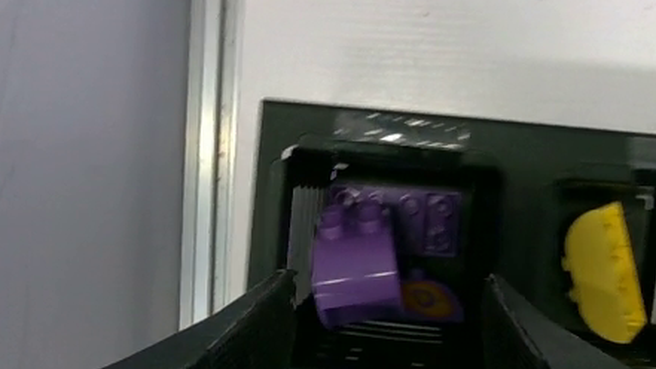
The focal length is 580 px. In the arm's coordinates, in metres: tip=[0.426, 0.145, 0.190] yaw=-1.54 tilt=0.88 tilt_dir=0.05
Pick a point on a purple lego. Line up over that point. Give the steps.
Purple lego: at (357, 287)
Where the gripper would land: (401, 258)
Gap right in the image ≈ -0.016 m
Gap up in the image ≈ -0.011 m
Image right, in the arm's axes = (cos(yaw), sin(yaw)) = (cos(-1.54), sin(-1.54)) = (0.031, -1.000)
Image up, in the arm's axes = (-sin(yaw), cos(yaw)) = (1.000, 0.031)
Move = gap right × image right + gap up × image up = -0.016 × (0.031, -1.000) + (-0.011) × (1.000, 0.031) = (-0.011, 0.016) m
Target = tip + move = (0.426, 0.145) + (-0.011, 0.016) = (0.415, 0.161) m
Distance to move = √((-0.011)² + 0.016²) = 0.019 m
Lined up to begin with (within 0.02 m)? 0.019 < 0.02, so yes
